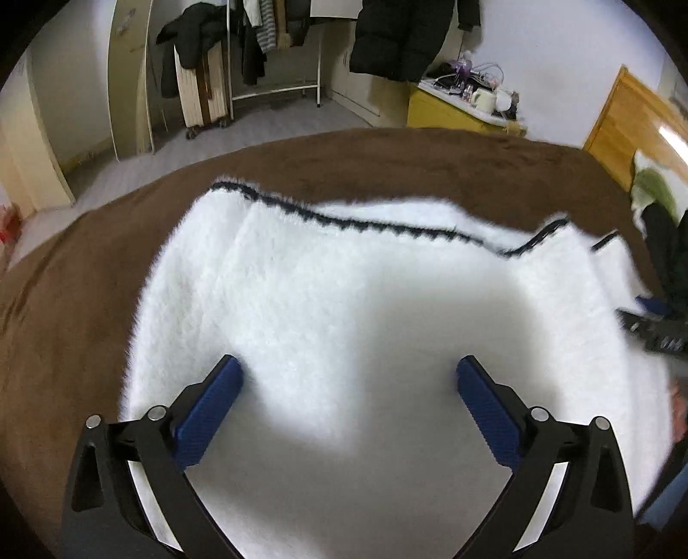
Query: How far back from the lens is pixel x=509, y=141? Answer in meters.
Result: It's 0.366 metres away.
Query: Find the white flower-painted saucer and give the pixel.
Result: I don't see the white flower-painted saucer anywhere in the frame.
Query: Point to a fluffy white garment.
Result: x=344, y=301
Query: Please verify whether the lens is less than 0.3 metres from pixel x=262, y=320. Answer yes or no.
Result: yes
